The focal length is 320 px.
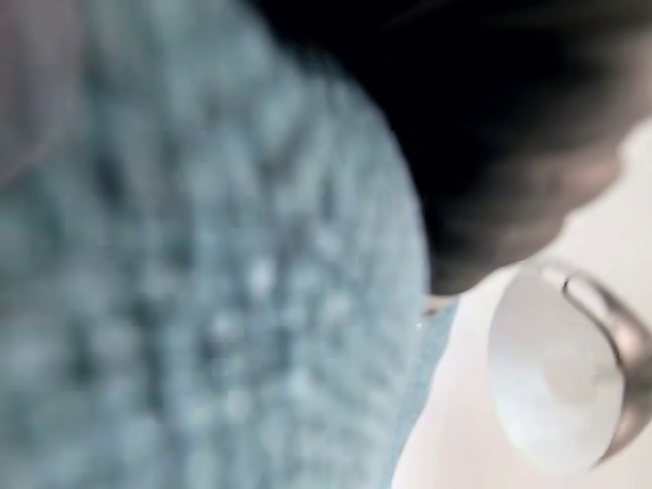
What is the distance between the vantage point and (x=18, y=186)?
0.218 feet

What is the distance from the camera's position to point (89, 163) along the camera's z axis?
0.073 metres

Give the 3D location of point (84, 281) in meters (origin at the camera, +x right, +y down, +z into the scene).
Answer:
(-0.057, 0.004, 0.074)

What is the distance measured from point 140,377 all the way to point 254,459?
0.129ft

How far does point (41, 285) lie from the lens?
0.070 m

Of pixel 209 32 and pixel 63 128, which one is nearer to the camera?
pixel 209 32

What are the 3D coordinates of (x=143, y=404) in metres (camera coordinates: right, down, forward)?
(-0.046, 0.035, 0.078)

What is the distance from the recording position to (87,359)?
2.88 inches

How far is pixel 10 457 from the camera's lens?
0.207ft

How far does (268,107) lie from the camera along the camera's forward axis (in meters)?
0.061

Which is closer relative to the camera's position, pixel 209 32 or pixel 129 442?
pixel 209 32

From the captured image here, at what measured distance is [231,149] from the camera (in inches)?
3.52

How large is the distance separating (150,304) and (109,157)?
0.119 ft

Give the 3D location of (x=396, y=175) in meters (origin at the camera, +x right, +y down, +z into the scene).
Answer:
(0.012, -0.017, 0.060)

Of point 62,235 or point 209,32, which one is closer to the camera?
point 209,32

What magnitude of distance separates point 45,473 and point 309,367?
2.60 inches

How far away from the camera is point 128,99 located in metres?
0.075

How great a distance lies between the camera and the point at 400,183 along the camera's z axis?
61 millimetres

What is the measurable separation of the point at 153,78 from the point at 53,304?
0.181 ft

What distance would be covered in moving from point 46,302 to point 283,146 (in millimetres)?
62

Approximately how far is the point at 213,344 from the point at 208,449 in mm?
27
